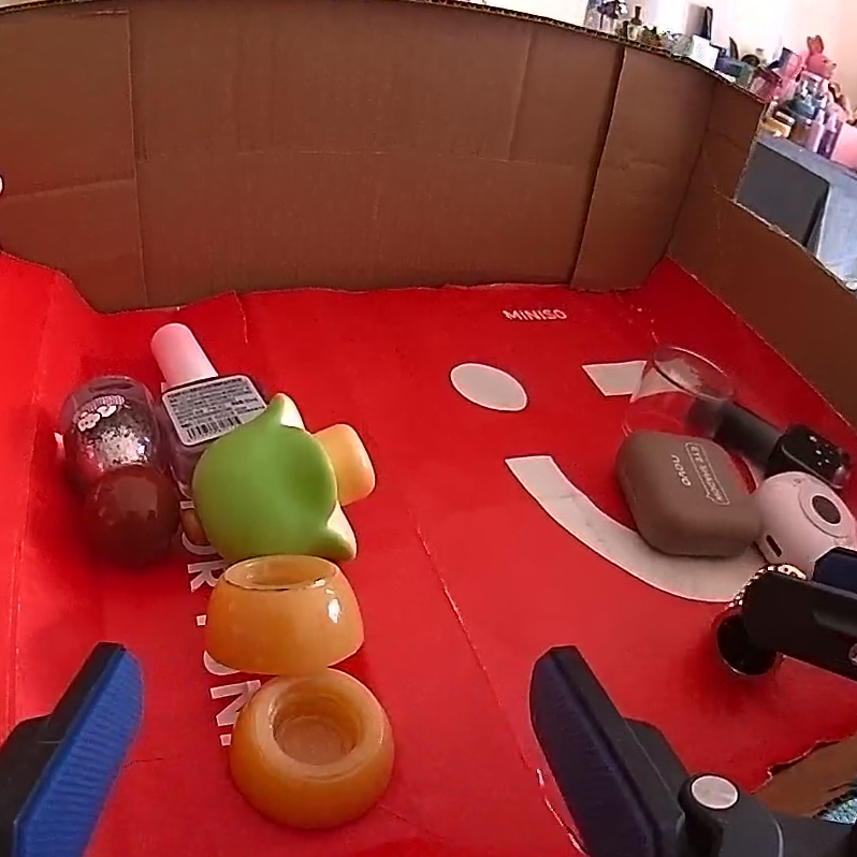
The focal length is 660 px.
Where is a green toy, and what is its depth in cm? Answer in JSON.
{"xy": [269, 491], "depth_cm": 16.2}
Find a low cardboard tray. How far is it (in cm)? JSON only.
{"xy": [338, 154], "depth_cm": 24.9}
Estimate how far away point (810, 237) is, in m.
0.866
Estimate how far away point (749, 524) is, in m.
0.191
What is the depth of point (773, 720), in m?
0.154
